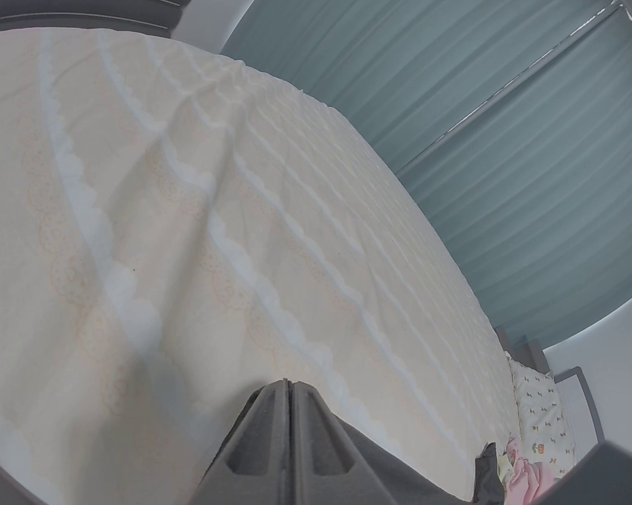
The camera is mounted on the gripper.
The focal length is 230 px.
Given the spot at pixel x=302, y=179 and the spot at pixel x=202, y=357, return the one farther from the camera.
The spot at pixel x=302, y=179.

Tell me the depth offset from the spot at pixel x=108, y=185 to the spot at pixel x=296, y=278. Give it in cm.
7.6 cm.

Is the spot at pixel x=334, y=387 more remote from the camera than the spot at pixel x=96, y=248?
Yes.

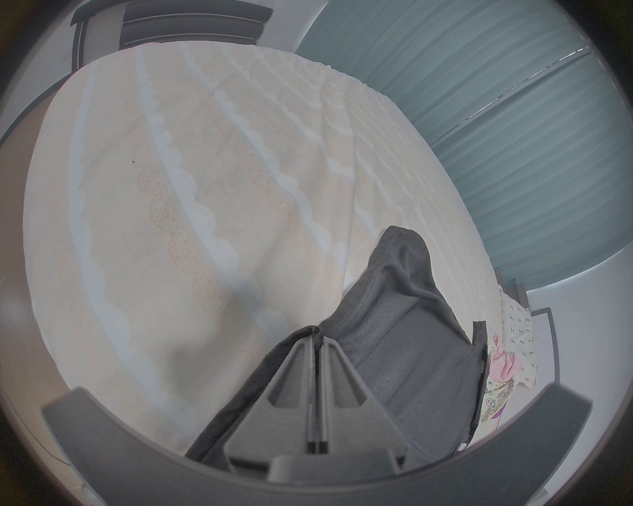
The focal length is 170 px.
Given the spot at pixel x=464, y=210 and the spot at pixel x=189, y=228, return the one farther from the camera.
The spot at pixel x=464, y=210.

Is the spot at pixel x=343, y=305 more remote from the camera than the spot at pixel x=410, y=353?
No.

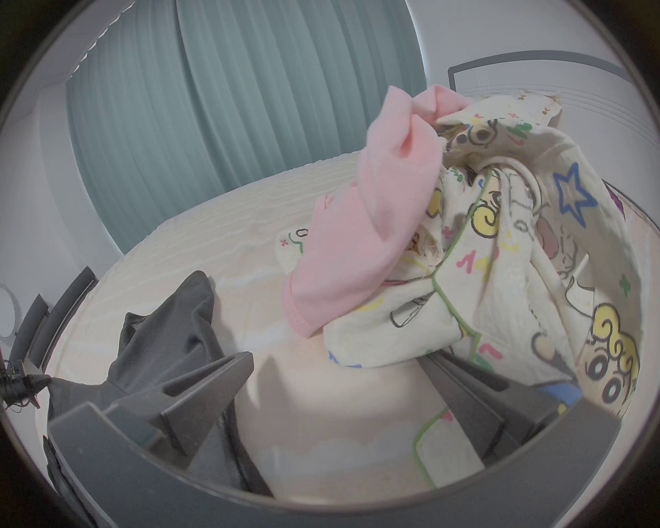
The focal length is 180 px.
Given the spot at pixel x=393, y=293 and the spot at pixel x=211, y=164, return the one farther from the camera.
The spot at pixel x=211, y=164.

Is the spot at pixel x=246, y=137 more remote from the camera than the spot at pixel x=414, y=351?
Yes.

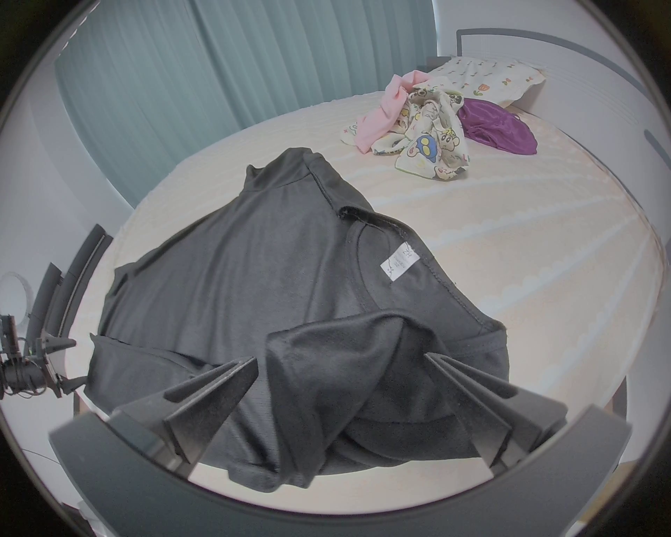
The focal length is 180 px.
Given the spot at pixel x=267, y=110 and the spot at pixel x=359, y=168, return the one farther from the camera.
The spot at pixel x=267, y=110.

Is the spot at pixel x=187, y=172 more remote from the camera than the spot at pixel x=213, y=340?
Yes.

